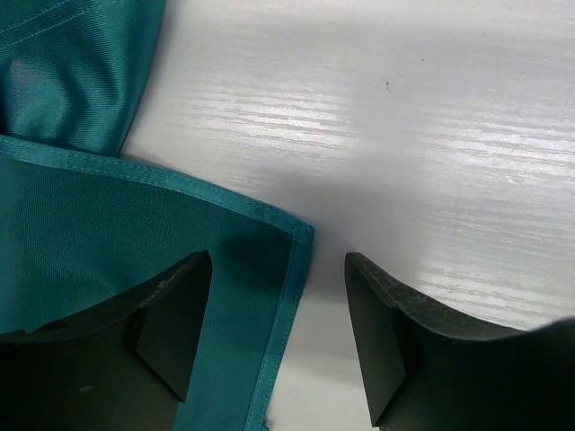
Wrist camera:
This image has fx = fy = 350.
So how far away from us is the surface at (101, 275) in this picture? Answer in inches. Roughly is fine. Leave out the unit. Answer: 7
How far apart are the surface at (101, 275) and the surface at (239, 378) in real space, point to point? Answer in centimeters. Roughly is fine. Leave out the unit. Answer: 8
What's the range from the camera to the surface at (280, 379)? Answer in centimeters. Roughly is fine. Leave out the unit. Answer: 17
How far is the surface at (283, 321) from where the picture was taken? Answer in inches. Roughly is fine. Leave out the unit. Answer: 6
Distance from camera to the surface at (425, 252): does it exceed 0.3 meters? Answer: No
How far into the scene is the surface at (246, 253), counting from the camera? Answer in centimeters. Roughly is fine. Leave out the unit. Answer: 16
